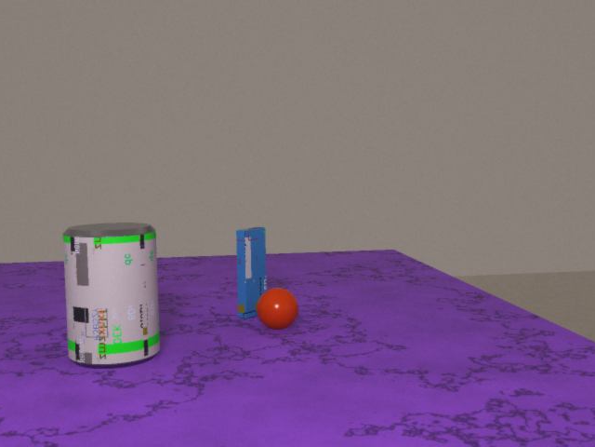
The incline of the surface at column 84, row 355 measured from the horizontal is 90°.
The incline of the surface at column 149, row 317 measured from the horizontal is 90°.
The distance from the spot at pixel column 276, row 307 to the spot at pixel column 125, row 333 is 156 mm.
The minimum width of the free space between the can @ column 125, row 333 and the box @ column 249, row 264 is 132 mm.
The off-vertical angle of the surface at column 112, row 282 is 0°.
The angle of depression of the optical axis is 5°.
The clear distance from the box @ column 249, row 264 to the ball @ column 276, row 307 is 37 mm.
